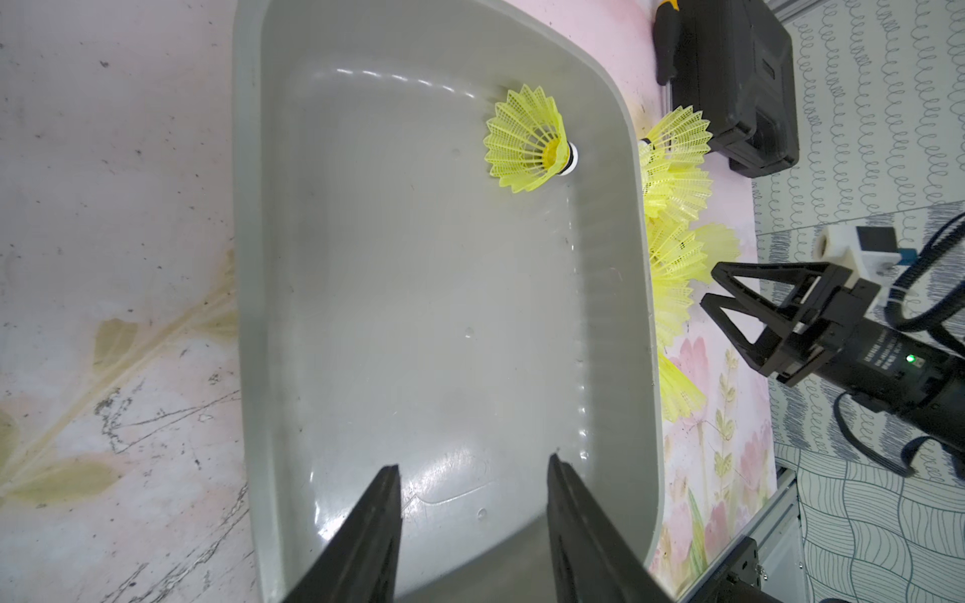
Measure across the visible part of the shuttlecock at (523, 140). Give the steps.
Physical size ≈ 6.1 cm
Edge pixels: (506, 101), (542, 183)
Apparent size = √((542 - 506)² + (183 - 101)²) = 90 px
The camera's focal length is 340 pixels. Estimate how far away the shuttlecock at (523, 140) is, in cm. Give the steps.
Depth = focal length · physical size / apparent size = 340 · 6.1 / 90 = 23.0 cm
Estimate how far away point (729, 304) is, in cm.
36.4
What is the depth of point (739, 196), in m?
0.516
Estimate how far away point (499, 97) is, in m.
0.247
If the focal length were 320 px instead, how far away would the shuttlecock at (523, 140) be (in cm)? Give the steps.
Depth = focal length · physical size / apparent size = 320 · 6.1 / 90 = 21.7 cm
